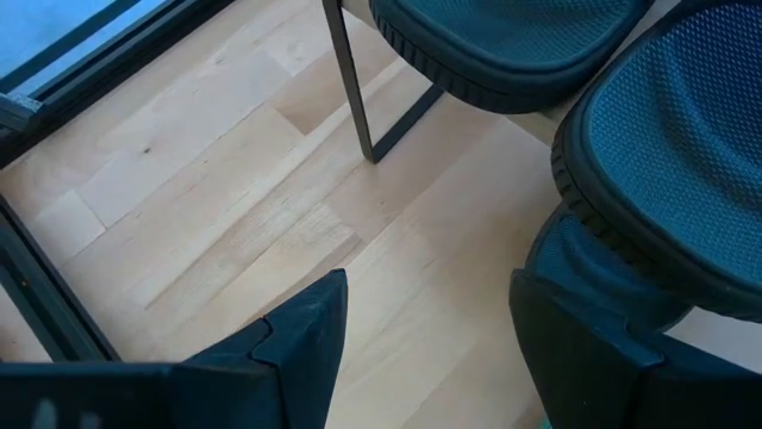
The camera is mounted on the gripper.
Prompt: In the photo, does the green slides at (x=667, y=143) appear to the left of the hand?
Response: no

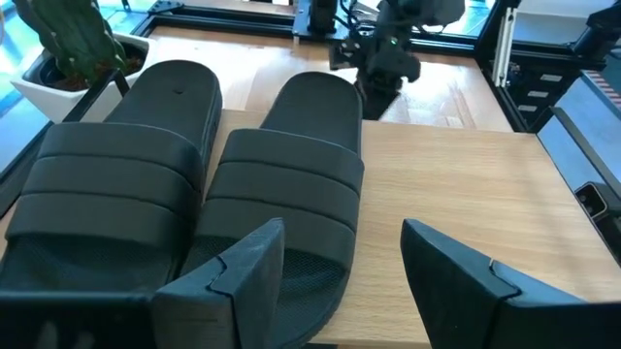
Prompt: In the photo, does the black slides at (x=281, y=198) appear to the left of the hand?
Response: yes

